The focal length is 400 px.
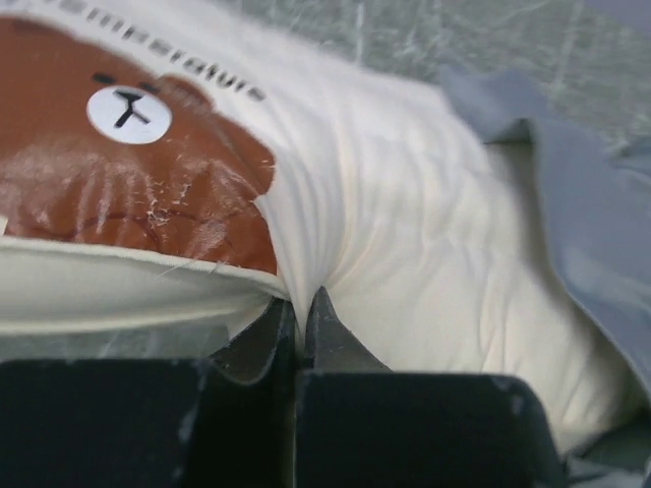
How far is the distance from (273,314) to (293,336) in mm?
14

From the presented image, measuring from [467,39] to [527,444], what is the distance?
51.9 cm

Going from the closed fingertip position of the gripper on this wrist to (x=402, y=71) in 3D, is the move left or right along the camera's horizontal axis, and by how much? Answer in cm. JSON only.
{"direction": "right", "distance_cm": 8.7}

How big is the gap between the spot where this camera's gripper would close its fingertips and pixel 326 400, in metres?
0.118

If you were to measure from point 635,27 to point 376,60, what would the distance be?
0.454 meters

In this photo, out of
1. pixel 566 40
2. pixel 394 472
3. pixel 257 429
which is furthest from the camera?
pixel 566 40

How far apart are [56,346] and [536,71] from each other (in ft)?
1.868

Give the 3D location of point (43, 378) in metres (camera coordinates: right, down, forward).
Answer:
(-0.024, 0.011, 0.033)

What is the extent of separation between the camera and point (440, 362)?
199 millimetres

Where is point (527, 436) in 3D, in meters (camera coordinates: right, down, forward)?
(0.016, 0.015, 0.030)

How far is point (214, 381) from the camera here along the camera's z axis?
1.57 inches

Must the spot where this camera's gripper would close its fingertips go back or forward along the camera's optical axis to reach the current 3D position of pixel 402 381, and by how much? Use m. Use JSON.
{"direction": "back", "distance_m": 0.116}

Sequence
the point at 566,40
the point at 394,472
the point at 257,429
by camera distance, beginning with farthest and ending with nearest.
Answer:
1. the point at 566,40
2. the point at 257,429
3. the point at 394,472

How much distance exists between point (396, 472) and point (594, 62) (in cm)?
67.2

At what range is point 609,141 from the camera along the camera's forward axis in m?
0.509

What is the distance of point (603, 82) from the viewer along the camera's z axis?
529 millimetres

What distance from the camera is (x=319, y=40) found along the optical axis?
38.6cm

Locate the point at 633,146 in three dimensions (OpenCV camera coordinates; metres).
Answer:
(0.408, -0.132, 0.520)

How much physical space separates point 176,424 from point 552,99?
1.892 ft

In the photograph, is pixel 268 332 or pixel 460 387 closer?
pixel 460 387

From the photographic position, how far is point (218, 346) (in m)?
0.300

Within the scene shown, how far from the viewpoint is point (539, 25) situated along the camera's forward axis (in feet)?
1.661

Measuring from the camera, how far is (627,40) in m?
0.568

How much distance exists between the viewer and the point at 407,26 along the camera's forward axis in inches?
16.87

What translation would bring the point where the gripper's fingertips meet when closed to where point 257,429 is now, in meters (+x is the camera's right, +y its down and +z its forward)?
(-0.003, 0.007, -0.095)

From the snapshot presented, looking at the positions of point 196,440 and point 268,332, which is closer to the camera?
point 196,440

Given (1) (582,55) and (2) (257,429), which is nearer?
(2) (257,429)
